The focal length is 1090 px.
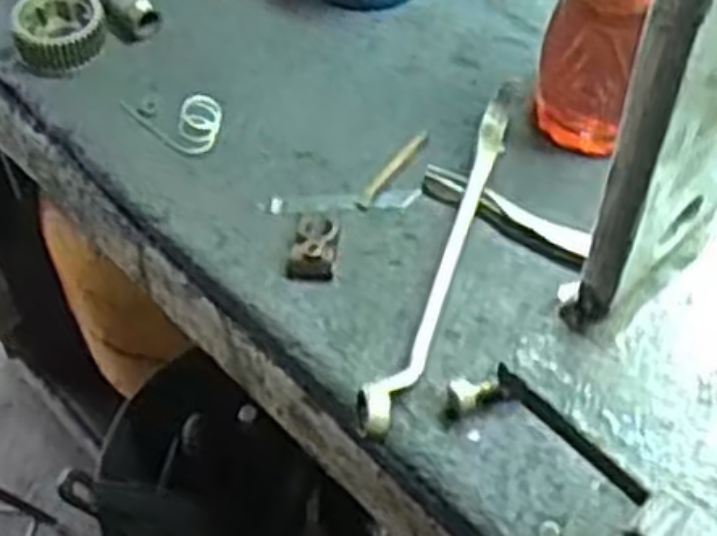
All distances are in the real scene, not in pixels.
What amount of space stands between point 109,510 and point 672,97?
0.88 m

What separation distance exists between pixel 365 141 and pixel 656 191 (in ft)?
1.51

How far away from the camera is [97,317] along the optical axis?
1.21m

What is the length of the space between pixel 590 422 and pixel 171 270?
17.07 inches

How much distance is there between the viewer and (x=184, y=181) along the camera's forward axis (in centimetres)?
68.3

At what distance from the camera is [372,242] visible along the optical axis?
2.132ft

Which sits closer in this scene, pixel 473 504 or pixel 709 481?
pixel 709 481

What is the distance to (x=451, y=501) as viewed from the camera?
1.848ft

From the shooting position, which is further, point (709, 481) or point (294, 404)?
point (294, 404)

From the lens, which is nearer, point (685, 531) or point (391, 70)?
point (685, 531)

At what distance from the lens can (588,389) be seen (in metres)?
0.30

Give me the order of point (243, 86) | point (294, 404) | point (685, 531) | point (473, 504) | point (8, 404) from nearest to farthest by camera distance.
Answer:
point (685, 531), point (473, 504), point (294, 404), point (243, 86), point (8, 404)

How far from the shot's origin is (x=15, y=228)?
1.27 meters

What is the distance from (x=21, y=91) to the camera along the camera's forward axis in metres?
0.74

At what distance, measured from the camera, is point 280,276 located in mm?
637

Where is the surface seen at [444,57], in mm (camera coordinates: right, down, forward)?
(58, -141, 738)

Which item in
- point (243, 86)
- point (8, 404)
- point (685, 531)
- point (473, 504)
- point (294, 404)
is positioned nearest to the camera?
point (685, 531)

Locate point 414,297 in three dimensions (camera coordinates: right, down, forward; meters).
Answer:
(0.032, 0.017, 0.628)

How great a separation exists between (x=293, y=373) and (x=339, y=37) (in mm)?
252

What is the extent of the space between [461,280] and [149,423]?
52.7cm

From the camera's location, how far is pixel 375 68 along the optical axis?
0.74 meters

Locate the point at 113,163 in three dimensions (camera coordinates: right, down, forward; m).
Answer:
(-0.157, -0.067, 0.695)

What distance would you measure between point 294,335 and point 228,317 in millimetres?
57
